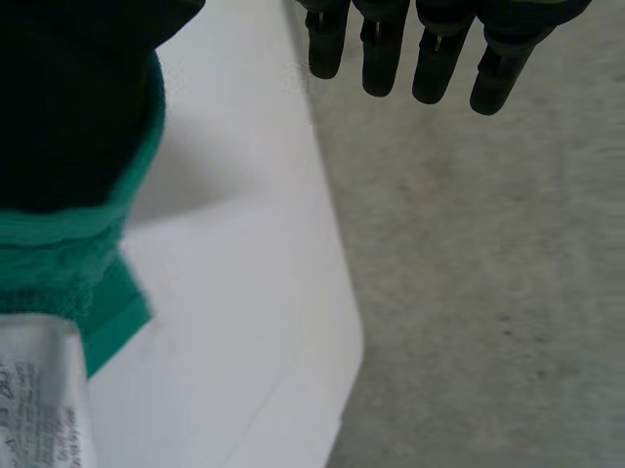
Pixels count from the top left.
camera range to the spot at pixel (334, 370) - 467 mm.
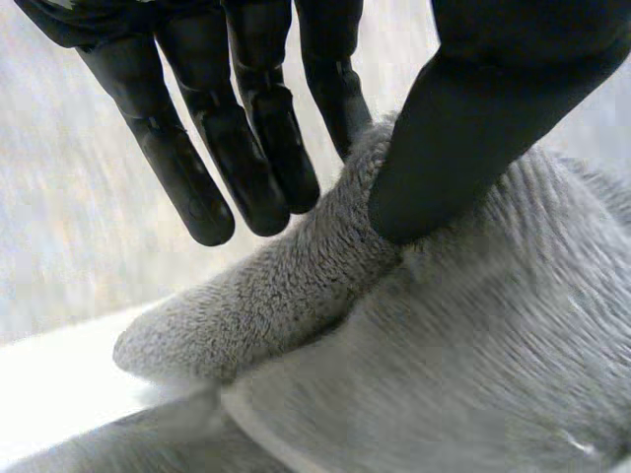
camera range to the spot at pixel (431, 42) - 701 mm.
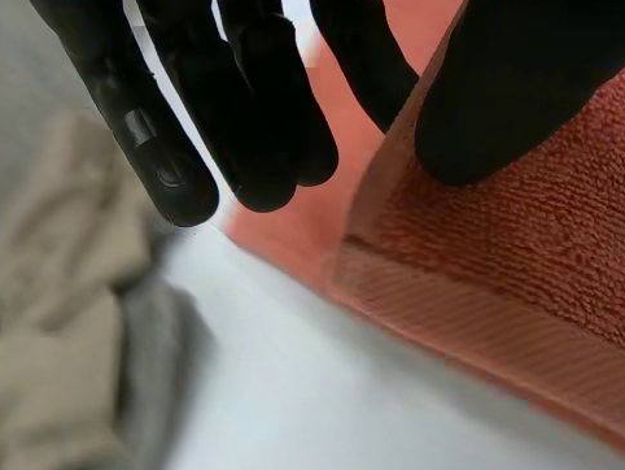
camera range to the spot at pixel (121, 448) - 301 mm.
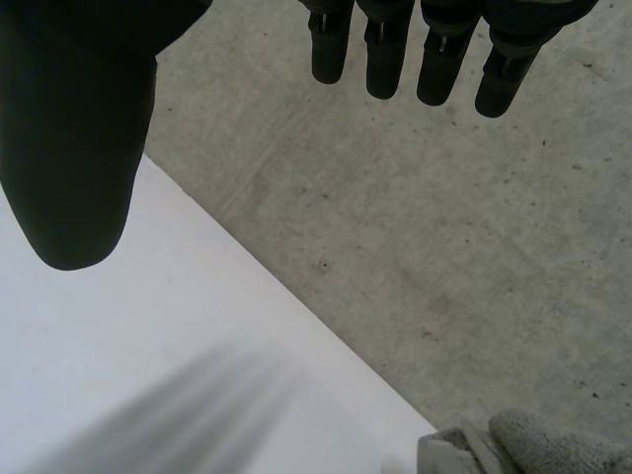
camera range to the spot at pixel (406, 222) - 636 mm.
